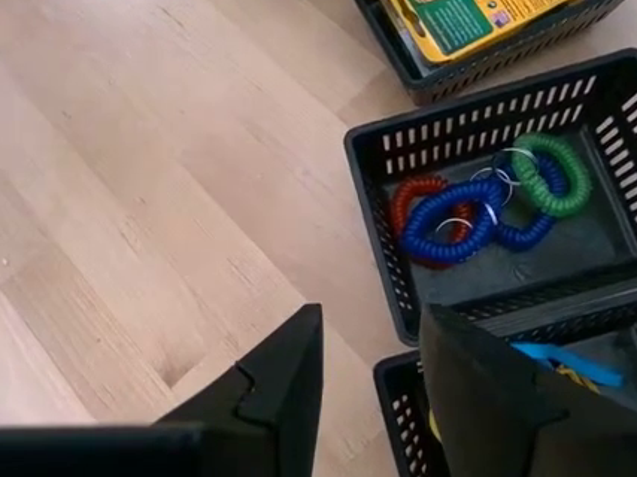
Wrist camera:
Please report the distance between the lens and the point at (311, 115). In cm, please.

Maybe 31.6 cm.

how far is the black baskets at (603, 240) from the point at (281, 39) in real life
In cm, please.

It's about 24.0 cm.

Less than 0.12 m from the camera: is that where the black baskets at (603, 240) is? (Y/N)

N.

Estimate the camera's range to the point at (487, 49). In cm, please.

Approximately 26.2 cm.

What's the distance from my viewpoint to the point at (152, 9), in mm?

About 355 mm from the camera.

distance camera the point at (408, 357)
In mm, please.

That's 217 mm.

